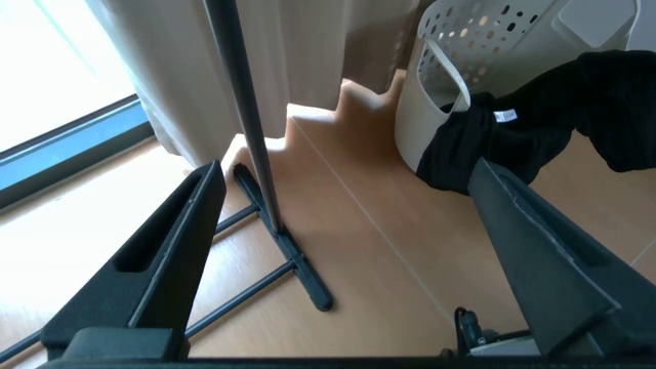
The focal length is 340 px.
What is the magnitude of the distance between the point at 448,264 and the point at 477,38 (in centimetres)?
56.7

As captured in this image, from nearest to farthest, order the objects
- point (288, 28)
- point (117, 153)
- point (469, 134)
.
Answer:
1. point (469, 134)
2. point (288, 28)
3. point (117, 153)

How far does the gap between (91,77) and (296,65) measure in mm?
601

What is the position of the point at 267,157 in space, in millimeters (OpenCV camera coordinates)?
(-79, -37, 461)

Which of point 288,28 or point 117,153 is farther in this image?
point 117,153

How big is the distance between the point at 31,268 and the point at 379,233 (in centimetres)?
80.5

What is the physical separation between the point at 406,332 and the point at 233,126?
627 millimetres

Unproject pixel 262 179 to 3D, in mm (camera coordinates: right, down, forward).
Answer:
(-94, -7, 511)

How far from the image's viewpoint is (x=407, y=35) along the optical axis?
80.8 cm

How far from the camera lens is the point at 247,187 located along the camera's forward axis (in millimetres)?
829

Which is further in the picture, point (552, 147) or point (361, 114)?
point (361, 114)

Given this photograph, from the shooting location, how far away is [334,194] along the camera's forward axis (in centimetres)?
86.0

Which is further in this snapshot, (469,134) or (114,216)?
(114,216)

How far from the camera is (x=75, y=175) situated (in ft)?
2.797

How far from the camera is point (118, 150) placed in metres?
0.874

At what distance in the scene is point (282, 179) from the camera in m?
0.872

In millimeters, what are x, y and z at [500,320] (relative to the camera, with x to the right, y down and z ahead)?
(389, 302, 734)

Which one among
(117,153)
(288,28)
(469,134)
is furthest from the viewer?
(117,153)

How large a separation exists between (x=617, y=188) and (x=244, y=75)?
1.061 meters

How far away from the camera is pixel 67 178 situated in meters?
0.846

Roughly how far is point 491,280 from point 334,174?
1.487ft

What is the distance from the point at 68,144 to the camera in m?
0.825

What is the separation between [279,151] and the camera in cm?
91.1
